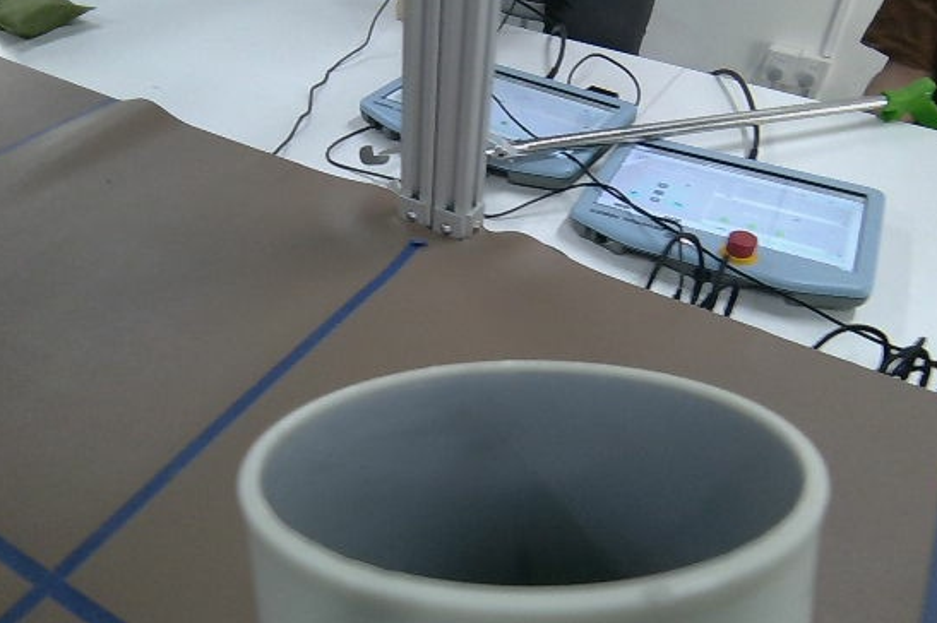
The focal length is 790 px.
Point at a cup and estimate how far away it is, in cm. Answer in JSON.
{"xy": [614, 613], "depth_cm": 13.0}
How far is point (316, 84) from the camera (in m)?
1.102
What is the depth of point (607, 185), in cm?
86.2
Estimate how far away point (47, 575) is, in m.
0.403
